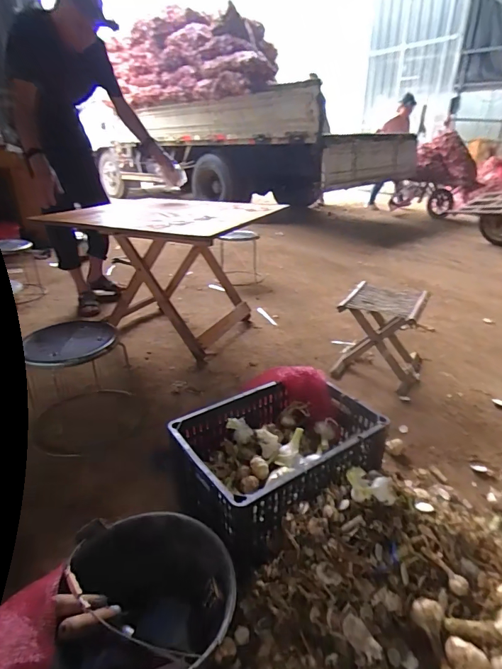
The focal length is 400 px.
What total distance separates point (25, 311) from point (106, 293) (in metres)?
0.429

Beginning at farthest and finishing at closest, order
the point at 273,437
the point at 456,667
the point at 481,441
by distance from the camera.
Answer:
the point at 481,441 > the point at 273,437 > the point at 456,667

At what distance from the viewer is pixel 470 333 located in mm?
1942

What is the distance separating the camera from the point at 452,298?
234.1 centimetres

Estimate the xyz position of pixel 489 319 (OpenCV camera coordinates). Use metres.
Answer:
(1.231, -0.079, 2.058)

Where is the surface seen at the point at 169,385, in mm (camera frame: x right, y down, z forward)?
(-302, 187, 1471)

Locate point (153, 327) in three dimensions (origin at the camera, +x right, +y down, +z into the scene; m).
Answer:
(-0.468, -0.032, 1.916)

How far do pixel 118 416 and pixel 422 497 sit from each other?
95.0 cm

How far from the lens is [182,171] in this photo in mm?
1996

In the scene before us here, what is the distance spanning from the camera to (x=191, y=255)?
1.855 meters

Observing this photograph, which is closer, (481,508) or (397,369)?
(481,508)

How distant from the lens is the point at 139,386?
1.443 metres

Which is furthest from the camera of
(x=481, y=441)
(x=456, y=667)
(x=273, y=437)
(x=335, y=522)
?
(x=481, y=441)

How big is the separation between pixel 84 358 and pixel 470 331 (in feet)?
5.806

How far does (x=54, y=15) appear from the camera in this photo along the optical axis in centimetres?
158.0

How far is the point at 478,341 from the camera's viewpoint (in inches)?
73.34

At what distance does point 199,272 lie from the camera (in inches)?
112.97

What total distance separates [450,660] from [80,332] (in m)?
1.129

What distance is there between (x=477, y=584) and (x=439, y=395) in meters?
0.758

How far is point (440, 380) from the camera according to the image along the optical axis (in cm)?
152.2

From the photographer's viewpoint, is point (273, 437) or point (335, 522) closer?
point (335, 522)

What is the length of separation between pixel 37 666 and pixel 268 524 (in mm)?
432
